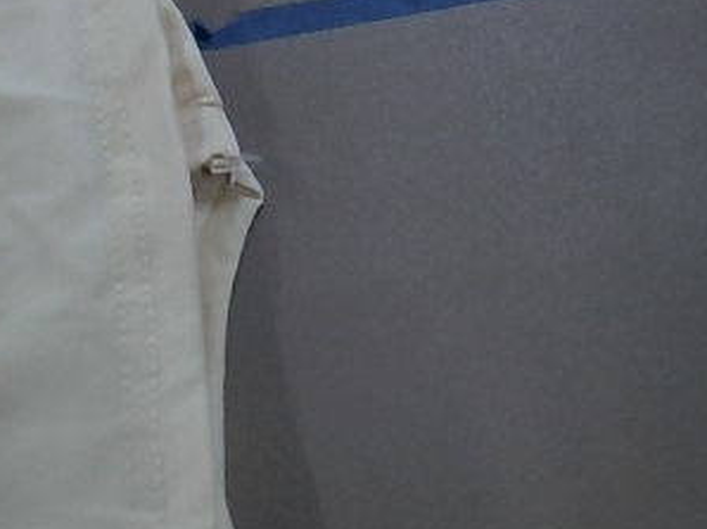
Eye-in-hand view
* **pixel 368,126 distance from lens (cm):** 28.3
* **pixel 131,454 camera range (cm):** 23.9
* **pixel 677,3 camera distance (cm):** 29.2
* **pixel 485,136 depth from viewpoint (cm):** 28.0
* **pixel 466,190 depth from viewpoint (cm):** 27.4
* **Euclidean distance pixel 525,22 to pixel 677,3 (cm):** 4.0
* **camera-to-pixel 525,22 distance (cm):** 29.2
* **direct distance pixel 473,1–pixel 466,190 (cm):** 5.6
